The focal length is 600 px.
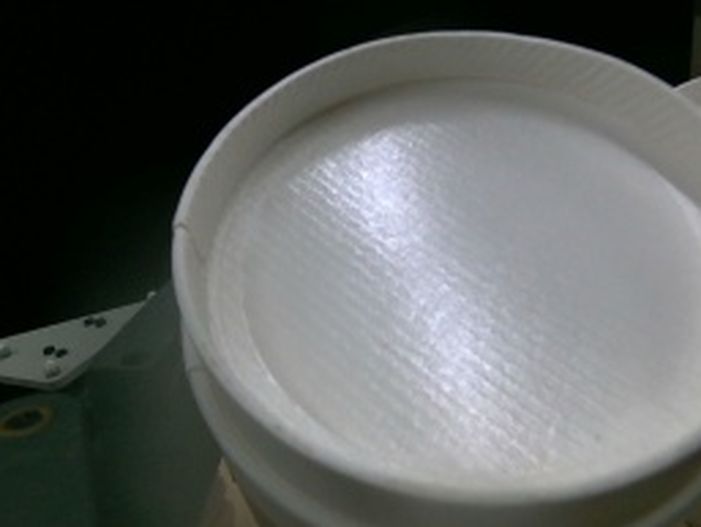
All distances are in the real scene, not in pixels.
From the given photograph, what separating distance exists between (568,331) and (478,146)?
3.5cm

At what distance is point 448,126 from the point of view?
0.321ft

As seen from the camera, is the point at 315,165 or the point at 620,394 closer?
the point at 620,394

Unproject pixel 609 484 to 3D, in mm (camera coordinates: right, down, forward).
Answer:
(25, 21, 56)

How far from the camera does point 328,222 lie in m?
0.09

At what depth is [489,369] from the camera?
0.236 ft

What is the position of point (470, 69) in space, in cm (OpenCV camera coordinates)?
(2.2, -3.5, 10.6)

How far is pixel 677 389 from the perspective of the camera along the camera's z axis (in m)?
0.07

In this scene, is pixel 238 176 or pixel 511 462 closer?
pixel 511 462

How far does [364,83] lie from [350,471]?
2.76 inches

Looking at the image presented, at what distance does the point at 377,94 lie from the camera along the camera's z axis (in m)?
0.11

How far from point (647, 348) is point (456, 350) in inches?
0.93

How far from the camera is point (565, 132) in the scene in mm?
94

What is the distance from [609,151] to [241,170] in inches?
2.26

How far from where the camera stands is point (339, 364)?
74 millimetres

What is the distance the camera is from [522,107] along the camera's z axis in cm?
10.0

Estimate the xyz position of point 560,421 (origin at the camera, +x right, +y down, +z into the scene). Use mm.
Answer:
(24, 18, 66)

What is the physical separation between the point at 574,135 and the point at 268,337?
0.190 ft

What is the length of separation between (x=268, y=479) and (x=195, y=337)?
0.059ft

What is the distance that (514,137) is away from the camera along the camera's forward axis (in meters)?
0.09

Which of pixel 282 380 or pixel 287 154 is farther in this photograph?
pixel 287 154
